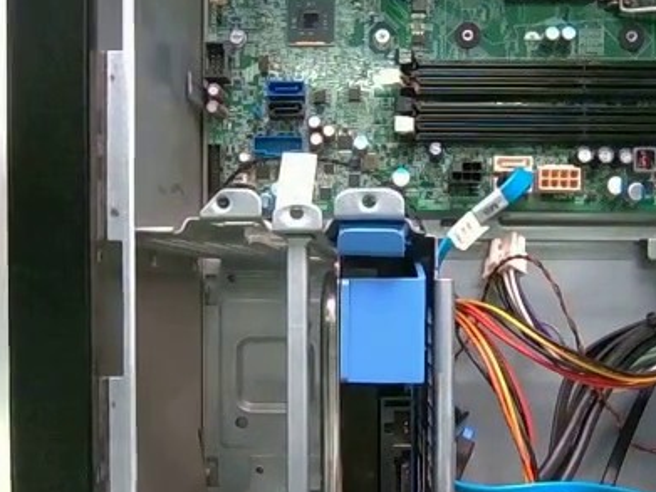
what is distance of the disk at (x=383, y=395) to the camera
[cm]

About 16.8 cm.

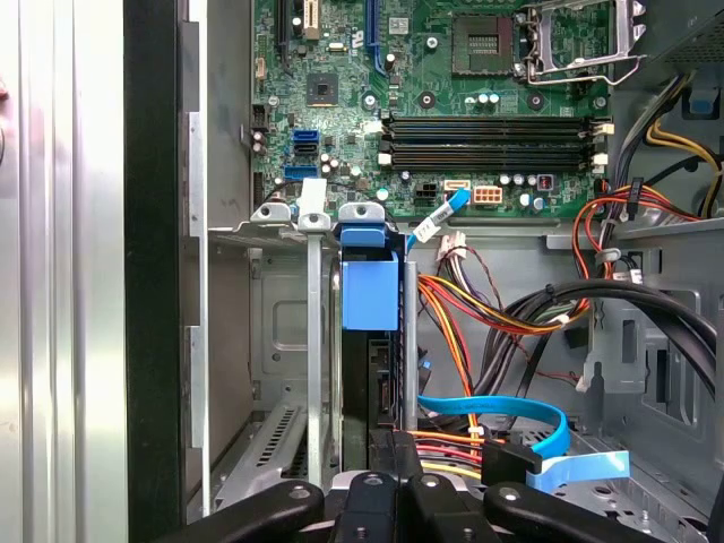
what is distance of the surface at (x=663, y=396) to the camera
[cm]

About 31.5 cm.

